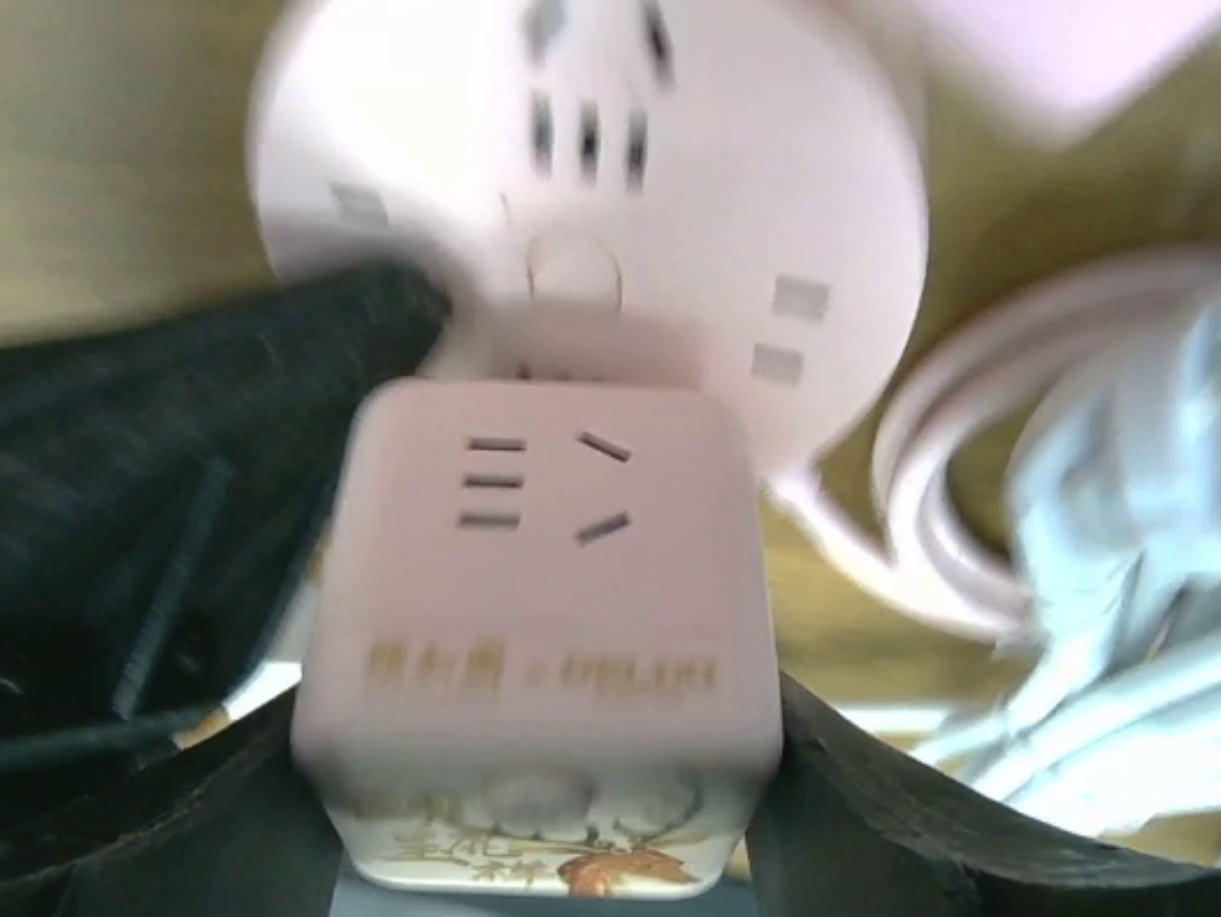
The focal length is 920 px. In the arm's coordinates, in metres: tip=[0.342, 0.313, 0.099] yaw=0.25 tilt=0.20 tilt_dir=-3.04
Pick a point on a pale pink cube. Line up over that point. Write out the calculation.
Pale pink cube: at (539, 611)
Going straight down, the gripper lands at: (545, 677)
Offset right in the picture ≈ 0.004 m
Offset up in the picture ≈ 0.037 m
Picture right, in the arm's axes = (cos(yaw), sin(yaw)) = (cos(0.25), sin(0.25)) = (0.969, 0.247)
Picture up, in the arm's axes = (-sin(yaw), cos(yaw)) = (-0.247, 0.969)
Move = offset right · picture right + offset up · picture up = 0.004 · (0.969, 0.247) + 0.037 · (-0.247, 0.969) = (-0.005, 0.037) m
Target = tip + move = (0.342, 0.313) + (-0.005, 0.037) = (0.337, 0.350) m
Length of the move = √((-0.005)² + 0.037²) = 0.037 m
Lined up to begin with (within 0.02 m)? 0.037 ≥ 0.02, so no
